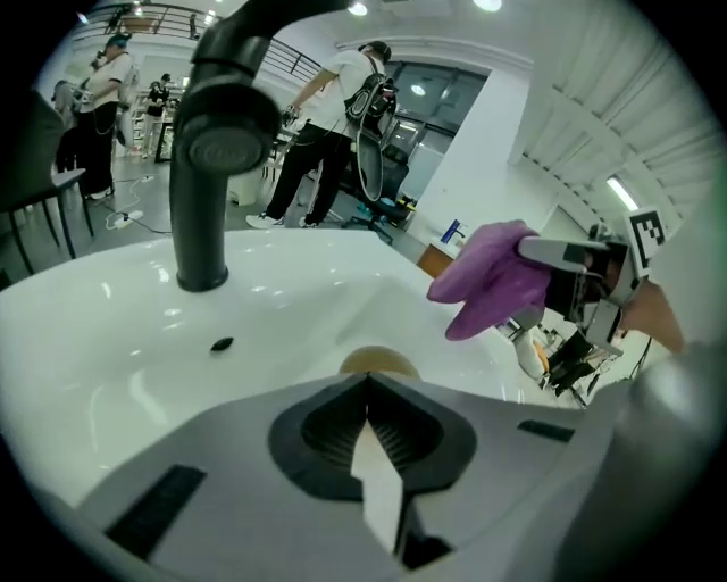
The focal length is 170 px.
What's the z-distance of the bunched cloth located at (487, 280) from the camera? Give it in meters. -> 0.171 m
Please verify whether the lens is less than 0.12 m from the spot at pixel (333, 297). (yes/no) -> No
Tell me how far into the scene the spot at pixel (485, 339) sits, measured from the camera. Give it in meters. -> 0.255 m
